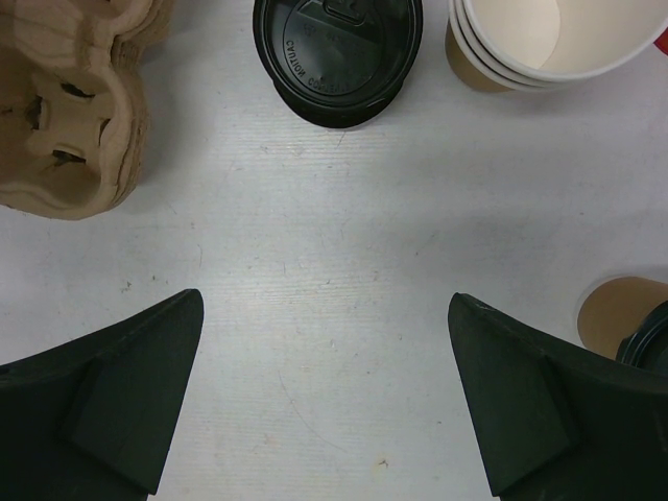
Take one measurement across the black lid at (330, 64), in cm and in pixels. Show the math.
Actual span ≈ 8.4 cm
Opposite edges: (263, 64), (411, 64)
Span in pixels = 411 − 263 = 148 px
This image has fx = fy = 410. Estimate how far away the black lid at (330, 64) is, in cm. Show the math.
Depth = focal length × actual span / span in pixels = 410 × 8.4 / 148 = 23.3 cm
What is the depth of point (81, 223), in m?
0.333
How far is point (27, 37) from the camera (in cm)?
23.2
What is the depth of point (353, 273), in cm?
31.8
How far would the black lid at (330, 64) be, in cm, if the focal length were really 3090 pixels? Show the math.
Depth = focal length × actual span / span in pixels = 3090 × 8.4 / 148 = 175.4 cm
